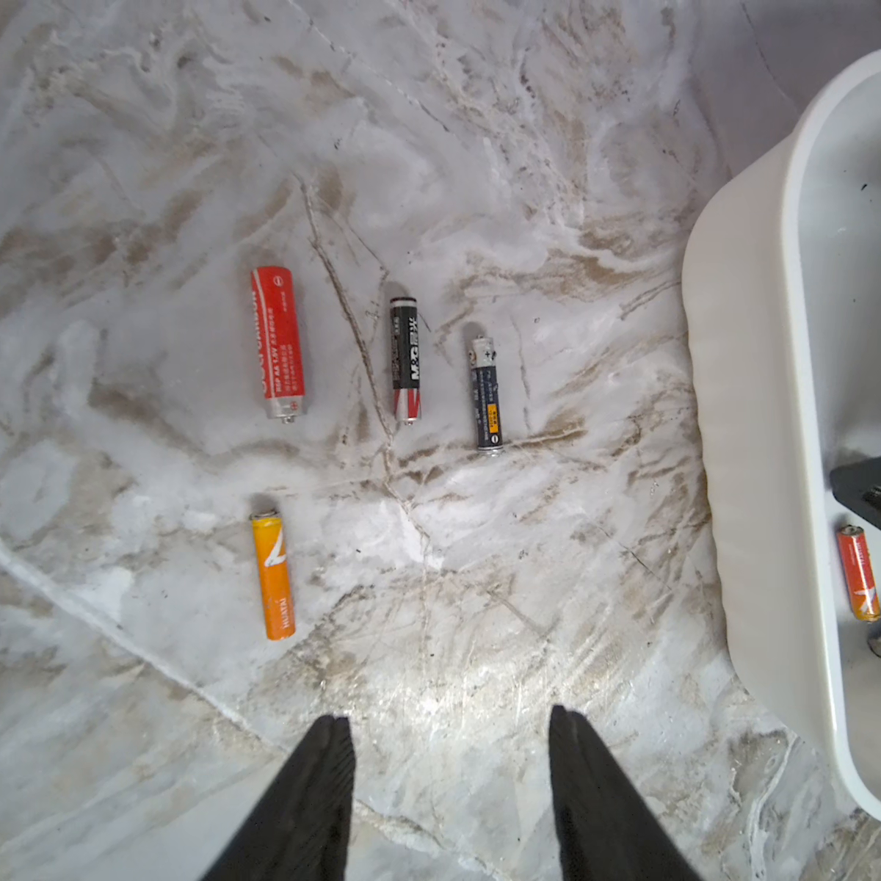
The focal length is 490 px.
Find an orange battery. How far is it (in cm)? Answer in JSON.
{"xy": [268, 530], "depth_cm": 17.5}
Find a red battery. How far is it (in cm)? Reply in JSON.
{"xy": [273, 291], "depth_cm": 16.7}
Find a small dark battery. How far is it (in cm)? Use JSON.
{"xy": [484, 353], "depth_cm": 18.7}
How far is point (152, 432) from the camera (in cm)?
17.3
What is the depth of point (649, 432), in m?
0.21
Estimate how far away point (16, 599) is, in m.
0.17
